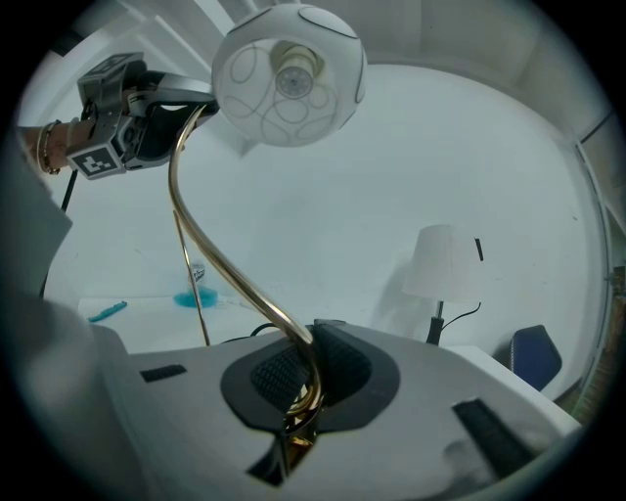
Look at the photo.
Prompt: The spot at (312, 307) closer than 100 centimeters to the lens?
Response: yes

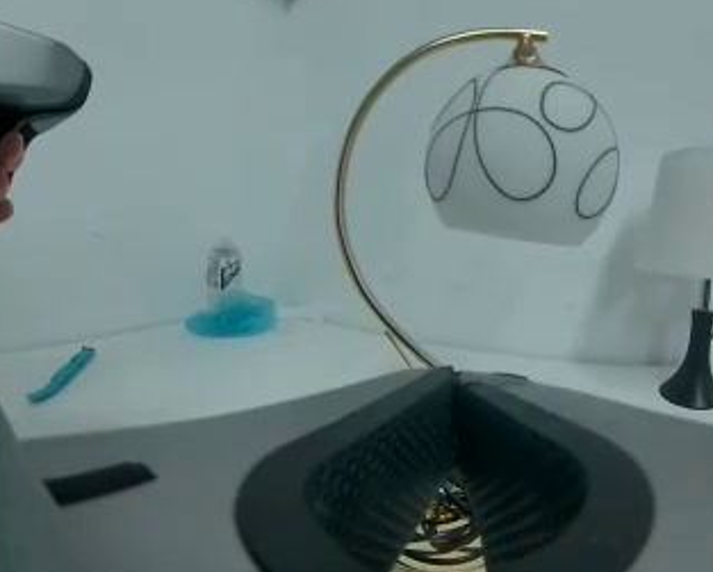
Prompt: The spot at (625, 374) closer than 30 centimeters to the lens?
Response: no

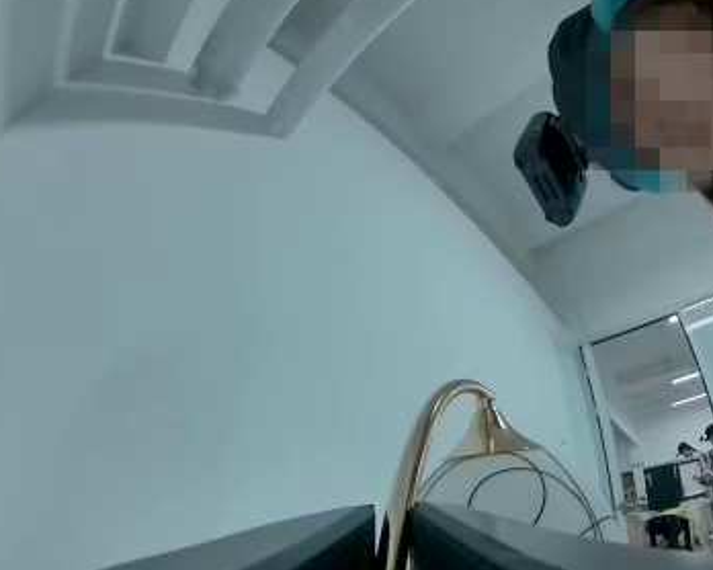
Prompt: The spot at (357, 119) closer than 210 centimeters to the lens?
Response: yes

